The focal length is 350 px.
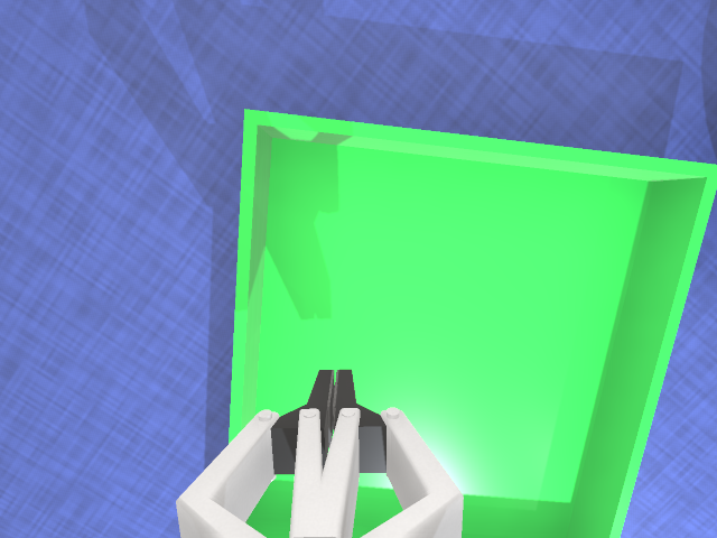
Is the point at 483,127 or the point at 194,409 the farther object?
the point at 194,409

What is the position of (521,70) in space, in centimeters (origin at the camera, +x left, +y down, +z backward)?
(-7.4, -9.1, -16.0)

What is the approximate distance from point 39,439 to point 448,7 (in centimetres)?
29.7

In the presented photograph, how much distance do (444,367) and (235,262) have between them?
0.388ft

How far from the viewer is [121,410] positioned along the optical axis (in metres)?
0.186

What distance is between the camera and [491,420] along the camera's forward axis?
0.188 meters

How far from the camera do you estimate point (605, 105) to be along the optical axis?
0.164 metres

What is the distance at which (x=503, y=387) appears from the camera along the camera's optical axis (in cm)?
18.4

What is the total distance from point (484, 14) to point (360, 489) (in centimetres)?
24.4

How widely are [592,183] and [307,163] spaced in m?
0.135

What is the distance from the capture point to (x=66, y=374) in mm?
181

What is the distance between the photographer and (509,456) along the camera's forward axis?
0.192 m

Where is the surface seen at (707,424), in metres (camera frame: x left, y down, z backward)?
(-0.193, 0.086, -0.194)

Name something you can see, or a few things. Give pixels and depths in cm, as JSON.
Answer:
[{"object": "tray", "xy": [466, 308], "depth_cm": 17.6}]

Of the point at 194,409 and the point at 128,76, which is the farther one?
the point at 194,409

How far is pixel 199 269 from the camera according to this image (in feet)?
0.568

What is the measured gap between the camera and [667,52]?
0.525 ft
